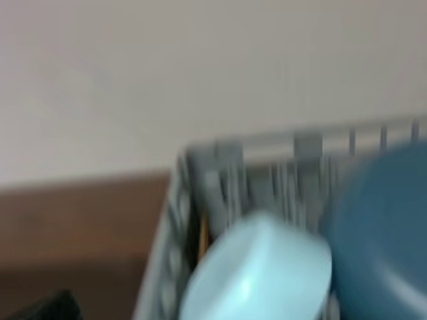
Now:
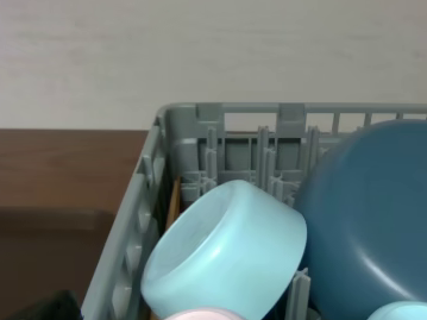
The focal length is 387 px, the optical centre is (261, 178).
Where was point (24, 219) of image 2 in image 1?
[65, 269]
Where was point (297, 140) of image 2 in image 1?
[317, 164]
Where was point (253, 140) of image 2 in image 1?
[273, 168]
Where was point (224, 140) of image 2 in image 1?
[244, 170]
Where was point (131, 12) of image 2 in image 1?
[146, 61]
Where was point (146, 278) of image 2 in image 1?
[183, 319]
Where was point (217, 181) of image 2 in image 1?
[241, 212]
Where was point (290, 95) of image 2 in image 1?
[305, 120]
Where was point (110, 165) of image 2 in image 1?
[139, 208]
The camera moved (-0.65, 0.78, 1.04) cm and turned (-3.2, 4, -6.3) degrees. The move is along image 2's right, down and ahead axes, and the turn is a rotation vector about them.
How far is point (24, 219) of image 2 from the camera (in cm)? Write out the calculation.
Match in image 1: (65, 269)
Lens distortion: small
Without the rotation = (65, 269) rotated by (3.2, -4, 6.3) degrees = (24, 226)
Shift in y = 226 - 219 = 7 px, too small to triangulate
Depth by eye ≈ 38.6 cm
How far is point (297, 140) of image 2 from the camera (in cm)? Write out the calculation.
Match in image 1: (317, 164)
Lens distortion: small
Without the rotation = (317, 164) rotated by (3.2, -4, 6.3) degrees = (292, 147)
Shift in y = 147 - 140 = 7 px, too small to triangulate
Depth by eye ≈ 46.1 cm
